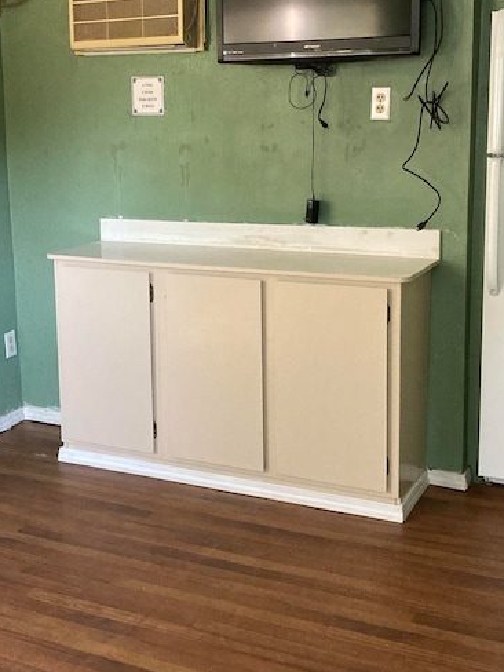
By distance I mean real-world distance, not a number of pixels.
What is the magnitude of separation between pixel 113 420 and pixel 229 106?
1.38 m

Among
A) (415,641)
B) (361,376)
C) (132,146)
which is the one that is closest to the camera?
(415,641)

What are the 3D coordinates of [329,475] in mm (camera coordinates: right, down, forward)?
(285, 512, 3469)

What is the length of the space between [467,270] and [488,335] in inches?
10.1

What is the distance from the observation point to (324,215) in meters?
3.70

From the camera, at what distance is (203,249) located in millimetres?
3869

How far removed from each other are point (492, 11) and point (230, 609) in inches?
90.3

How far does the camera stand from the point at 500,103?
3289mm

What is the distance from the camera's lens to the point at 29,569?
3075 millimetres

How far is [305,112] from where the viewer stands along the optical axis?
3.66 m

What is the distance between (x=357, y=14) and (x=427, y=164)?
616 millimetres

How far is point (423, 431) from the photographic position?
366 centimetres

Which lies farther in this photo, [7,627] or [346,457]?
[346,457]

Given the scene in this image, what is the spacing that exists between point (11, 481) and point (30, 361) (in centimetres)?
80

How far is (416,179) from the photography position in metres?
3.54

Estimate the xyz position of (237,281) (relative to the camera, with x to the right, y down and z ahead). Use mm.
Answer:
(-54, -203, 3452)

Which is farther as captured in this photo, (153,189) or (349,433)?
(153,189)

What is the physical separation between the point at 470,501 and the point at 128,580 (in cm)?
135

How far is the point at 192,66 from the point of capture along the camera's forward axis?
3.82 metres

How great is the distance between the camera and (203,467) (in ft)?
12.1

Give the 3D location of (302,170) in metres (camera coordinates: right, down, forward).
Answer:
(0.20, -0.66, 3.71)

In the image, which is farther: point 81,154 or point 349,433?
point 81,154

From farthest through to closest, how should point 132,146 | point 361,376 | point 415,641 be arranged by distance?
point 132,146 → point 361,376 → point 415,641
